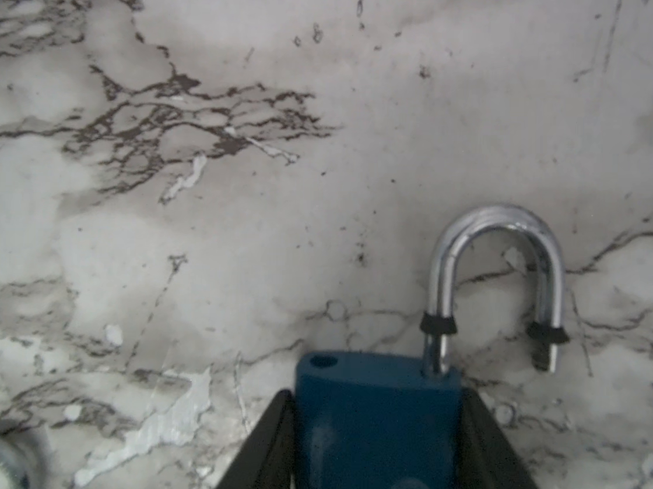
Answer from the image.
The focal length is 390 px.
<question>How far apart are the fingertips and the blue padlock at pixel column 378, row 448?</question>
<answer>10 mm</answer>
